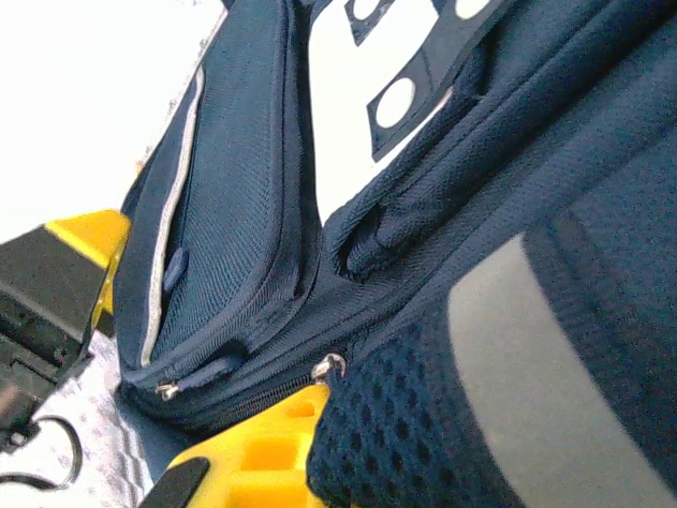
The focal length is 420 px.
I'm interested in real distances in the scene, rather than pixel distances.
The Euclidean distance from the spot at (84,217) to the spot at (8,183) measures 0.587 m.
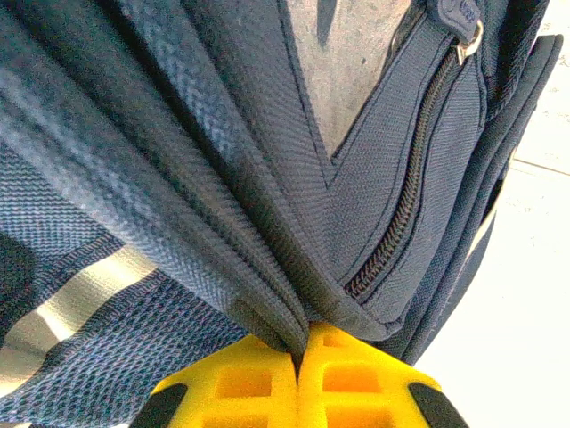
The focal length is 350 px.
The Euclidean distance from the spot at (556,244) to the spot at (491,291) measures 0.136 m.
